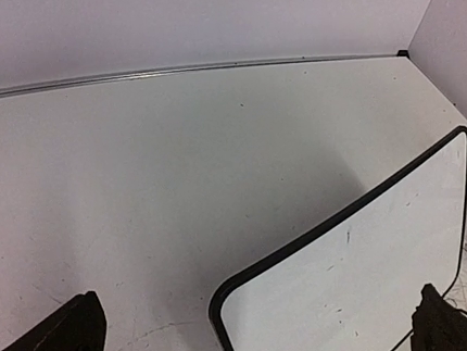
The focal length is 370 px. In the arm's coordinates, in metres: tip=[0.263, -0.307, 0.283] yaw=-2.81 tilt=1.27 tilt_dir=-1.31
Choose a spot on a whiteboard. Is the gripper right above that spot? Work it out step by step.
Whiteboard: at (306, 321)
Spot straight below the gripper: below the image
Error right in the image ≈ 0.064 m
Error up in the image ≈ 0.046 m
Image right, in the arm's axes = (cos(yaw), sin(yaw)) = (cos(-2.81), sin(-2.81)) = (-0.946, -0.326)
Image up, in the arm's axes = (-sin(yaw), cos(yaw)) = (0.326, -0.946)
Move = error right × image right + error up × image up = 0.064 × (-0.946, -0.326) + 0.046 × (0.326, -0.946) = (-0.046, -0.064) m
New position = tip + move = (0.263, -0.307) + (-0.046, -0.064) = (0.217, -0.371) m
Distance to move = √((-0.046)² + (-0.064)²) = 0.079 m
Lined up (within 0.02 m)? 0.079 ≥ 0.02, so no
